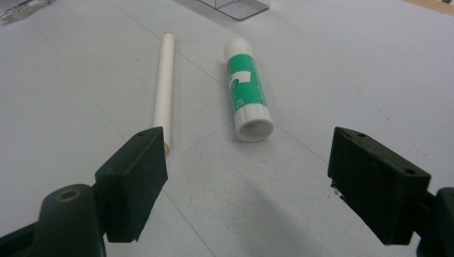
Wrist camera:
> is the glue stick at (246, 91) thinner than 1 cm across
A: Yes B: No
B
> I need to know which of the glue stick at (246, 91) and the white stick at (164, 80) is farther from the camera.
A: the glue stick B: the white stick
B
